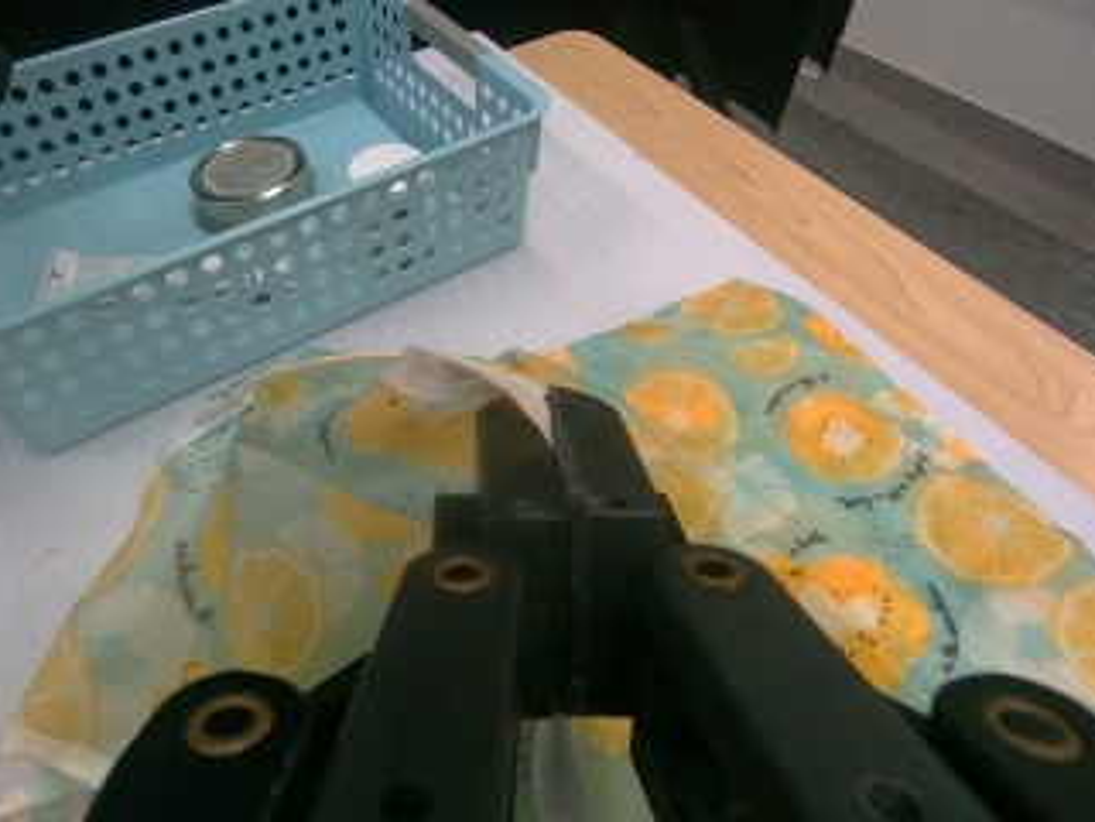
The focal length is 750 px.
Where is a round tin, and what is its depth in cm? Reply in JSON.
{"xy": [251, 176], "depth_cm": 42.2}
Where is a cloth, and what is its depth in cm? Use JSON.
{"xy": [809, 470], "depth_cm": 31.3}
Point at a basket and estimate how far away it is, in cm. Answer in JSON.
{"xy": [46, 172], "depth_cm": 43.9}
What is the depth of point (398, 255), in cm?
36.6
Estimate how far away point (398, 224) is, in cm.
35.1
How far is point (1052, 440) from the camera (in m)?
0.35
